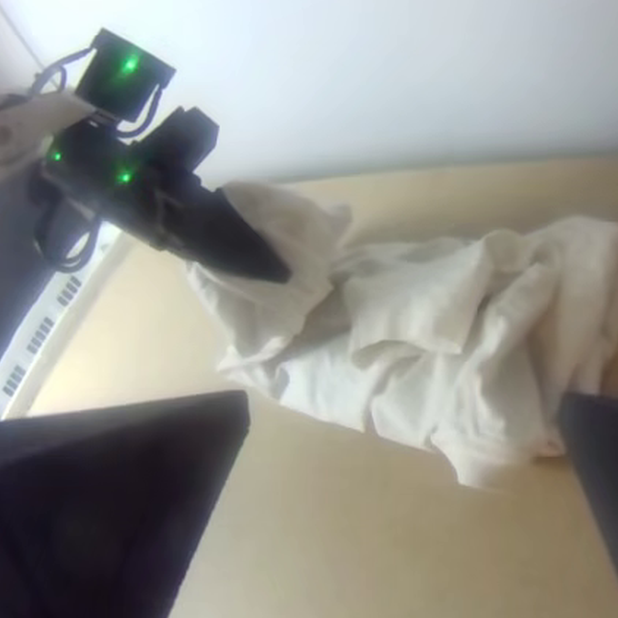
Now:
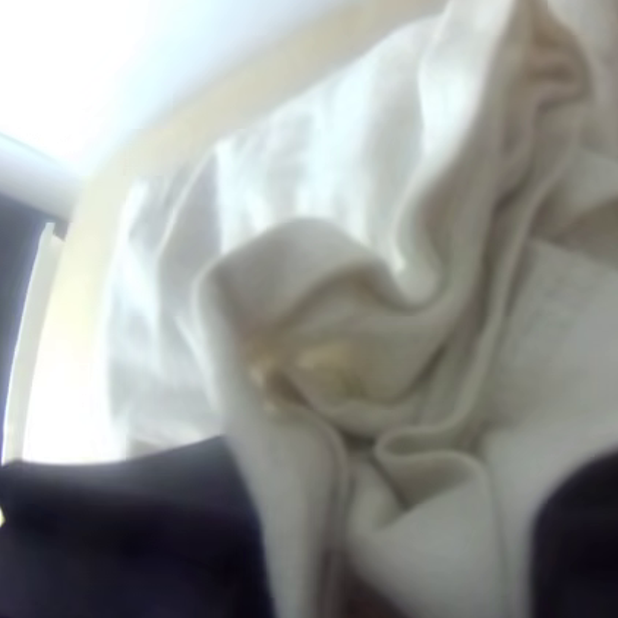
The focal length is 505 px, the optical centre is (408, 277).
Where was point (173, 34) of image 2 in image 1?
[300, 128]
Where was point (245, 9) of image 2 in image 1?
[360, 135]
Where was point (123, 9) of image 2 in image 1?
[275, 96]
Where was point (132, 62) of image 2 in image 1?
[256, 132]
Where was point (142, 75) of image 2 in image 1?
[257, 144]
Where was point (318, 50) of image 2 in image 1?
[421, 188]
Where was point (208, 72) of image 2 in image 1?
[308, 163]
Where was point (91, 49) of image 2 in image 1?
[230, 108]
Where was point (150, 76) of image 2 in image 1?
[262, 147]
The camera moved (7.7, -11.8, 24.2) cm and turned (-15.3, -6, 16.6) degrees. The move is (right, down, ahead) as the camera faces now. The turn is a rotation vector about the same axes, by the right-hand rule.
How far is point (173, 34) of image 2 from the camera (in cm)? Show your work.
Same point in image 1: (300, 128)
Lens distortion: too large to triangulate
Depth by eye ≈ 48.2 cm
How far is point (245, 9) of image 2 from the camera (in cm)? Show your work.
Same point in image 1: (360, 135)
Lens distortion: too large to triangulate
Depth by eye ≈ 43.9 cm
